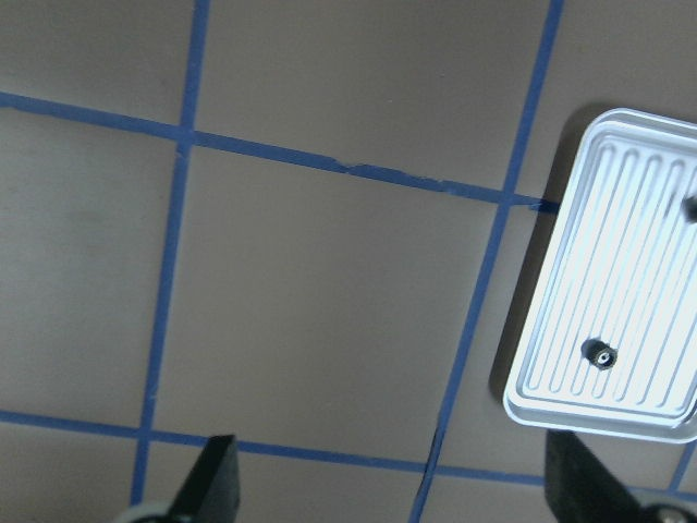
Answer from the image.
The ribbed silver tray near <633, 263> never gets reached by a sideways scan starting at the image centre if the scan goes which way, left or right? Left.
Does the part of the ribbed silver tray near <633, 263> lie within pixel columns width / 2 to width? Yes.
